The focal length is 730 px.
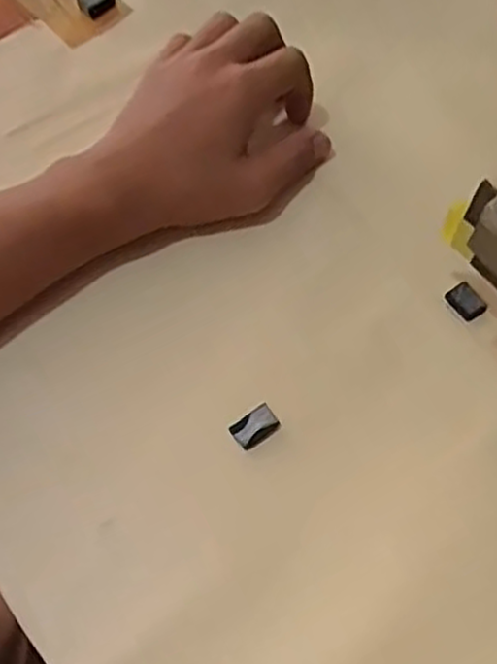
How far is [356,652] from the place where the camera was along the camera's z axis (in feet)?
0.965

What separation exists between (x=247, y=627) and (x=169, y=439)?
95 mm

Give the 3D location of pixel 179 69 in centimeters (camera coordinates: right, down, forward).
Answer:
(-3.5, -13.2, 39.3)

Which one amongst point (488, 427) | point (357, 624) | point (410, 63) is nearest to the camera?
point (357, 624)

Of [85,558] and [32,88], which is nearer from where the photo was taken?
[85,558]

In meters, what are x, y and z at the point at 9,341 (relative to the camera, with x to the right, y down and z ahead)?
(-0.121, 0.006, 0.372)

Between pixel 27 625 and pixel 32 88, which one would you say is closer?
pixel 27 625

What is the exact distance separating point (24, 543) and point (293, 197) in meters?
0.231

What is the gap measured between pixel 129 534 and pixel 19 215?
0.157 m

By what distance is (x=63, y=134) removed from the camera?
0.436 m

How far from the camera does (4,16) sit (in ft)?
1.639

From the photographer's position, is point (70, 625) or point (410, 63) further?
point (410, 63)

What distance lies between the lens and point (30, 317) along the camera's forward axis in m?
0.373

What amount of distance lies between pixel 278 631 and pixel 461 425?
0.433 ft

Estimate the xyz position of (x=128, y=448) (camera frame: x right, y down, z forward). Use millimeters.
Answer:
(-57, 56, 344)

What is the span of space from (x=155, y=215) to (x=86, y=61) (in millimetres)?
146

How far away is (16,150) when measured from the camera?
1.425 ft

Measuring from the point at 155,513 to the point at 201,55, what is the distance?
0.232 meters

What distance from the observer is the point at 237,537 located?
321 millimetres

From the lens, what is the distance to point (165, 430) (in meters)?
0.347

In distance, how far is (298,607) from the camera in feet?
0.995

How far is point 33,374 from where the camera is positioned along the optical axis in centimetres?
36.5

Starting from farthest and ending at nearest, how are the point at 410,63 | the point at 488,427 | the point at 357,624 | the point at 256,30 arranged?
the point at 410,63
the point at 256,30
the point at 488,427
the point at 357,624
